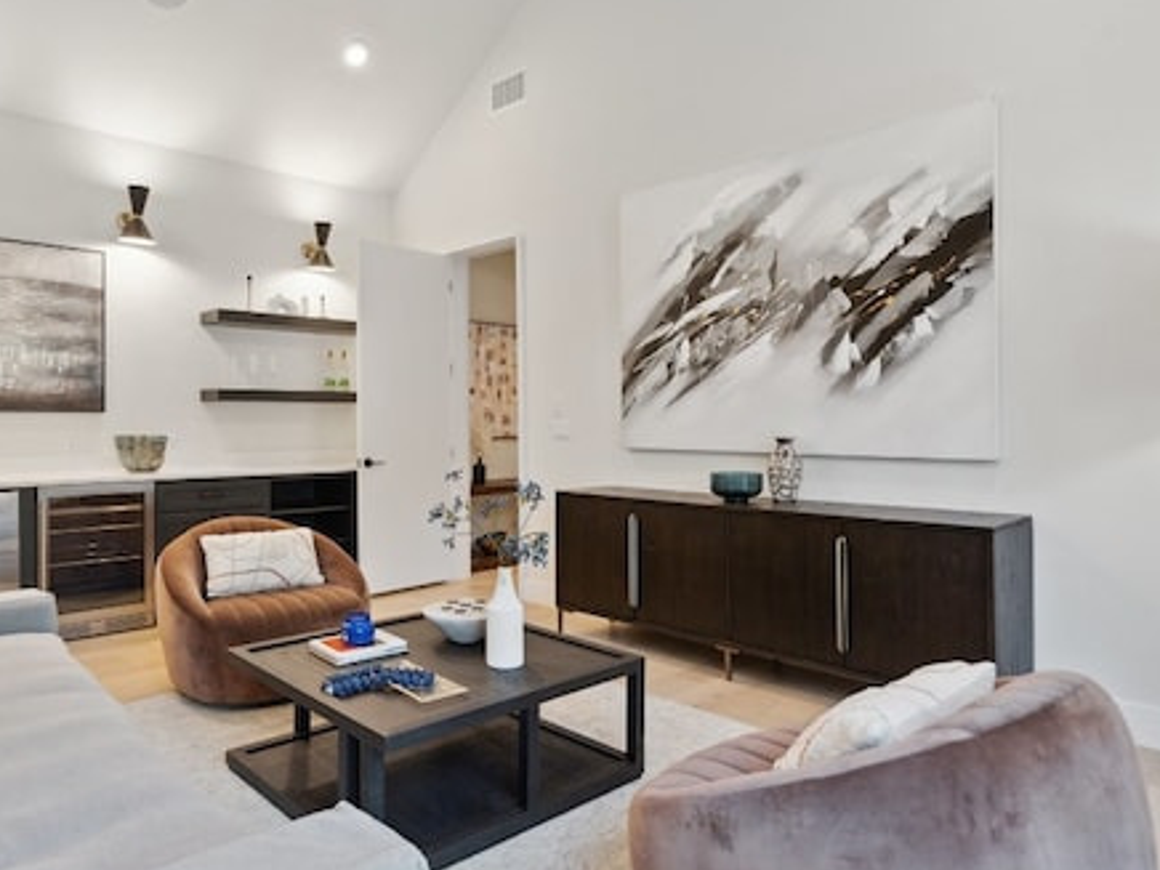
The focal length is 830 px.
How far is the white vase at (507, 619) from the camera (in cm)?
252.1
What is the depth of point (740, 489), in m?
3.85
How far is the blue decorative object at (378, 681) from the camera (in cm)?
233.0
